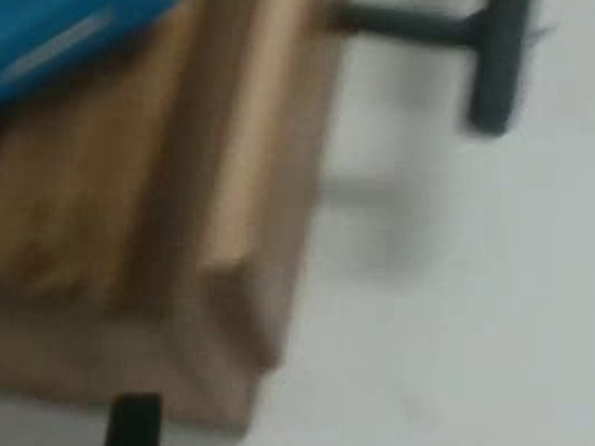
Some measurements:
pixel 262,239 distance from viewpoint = 32.0cm
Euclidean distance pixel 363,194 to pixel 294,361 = 6.0cm
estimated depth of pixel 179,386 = 36.3cm
